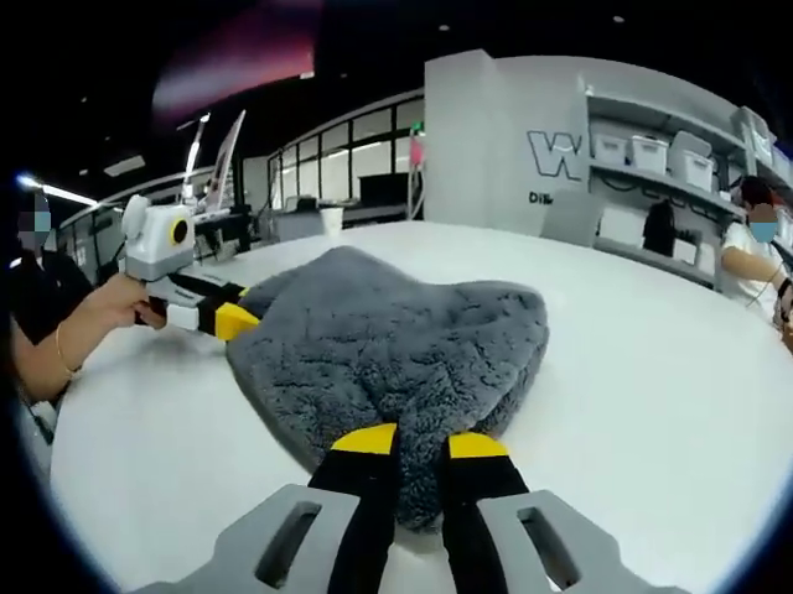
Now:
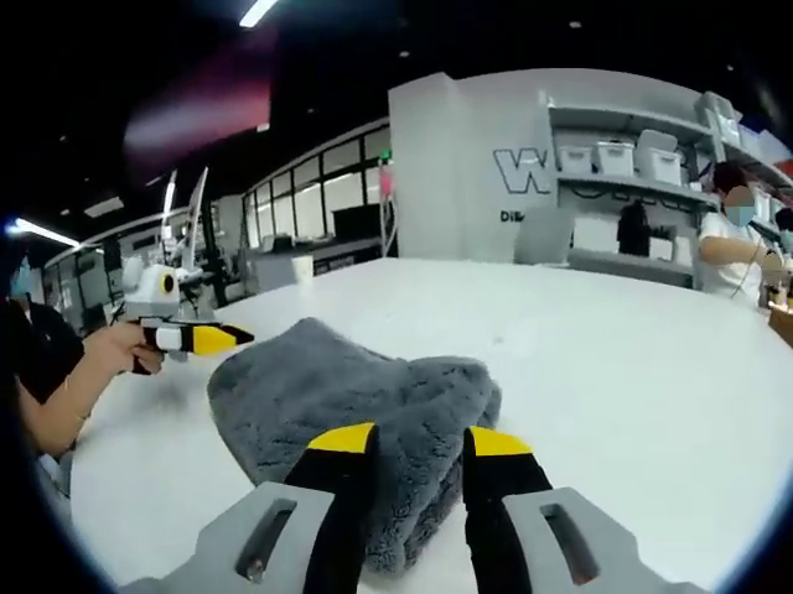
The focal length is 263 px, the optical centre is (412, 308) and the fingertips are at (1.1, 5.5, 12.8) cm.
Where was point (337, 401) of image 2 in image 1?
[378, 314]
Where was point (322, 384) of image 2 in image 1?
[360, 297]
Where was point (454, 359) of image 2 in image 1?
[508, 284]
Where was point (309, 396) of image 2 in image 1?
[345, 308]
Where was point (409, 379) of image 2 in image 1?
[458, 301]
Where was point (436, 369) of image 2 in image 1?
[488, 293]
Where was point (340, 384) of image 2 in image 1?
[380, 299]
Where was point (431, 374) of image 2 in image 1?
[483, 298]
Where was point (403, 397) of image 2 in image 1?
[451, 319]
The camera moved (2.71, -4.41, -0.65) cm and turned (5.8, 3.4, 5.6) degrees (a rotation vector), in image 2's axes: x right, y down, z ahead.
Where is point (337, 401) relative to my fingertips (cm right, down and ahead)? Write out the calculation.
In image 1: (378, 314)
Lens distortion: too large to triangulate
Depth: about 16.9 cm
Right of the camera: about -5.2 cm
Down from the camera: about 6.4 cm
Offset = (right, down, depth) - fingertips = (-5.2, 6.4, 16.9) - (1.1, 5.5, 12.8) = (-6.3, 0.9, 4.1) cm
Would the fingertips close on that exact spot? no
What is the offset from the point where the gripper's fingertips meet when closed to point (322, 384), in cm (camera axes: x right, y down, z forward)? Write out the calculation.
In image 1: (360, 297)
Lens distortion: too large to triangulate
Depth: about 18.6 cm
Right of the camera: about -6.8 cm
Down from the camera: about 5.7 cm
Offset = (right, down, depth) - fingertips = (-6.8, 5.7, 18.6) - (1.1, 5.5, 12.8) = (-7.9, 0.2, 5.8) cm
Would the fingertips close on that exact spot? no
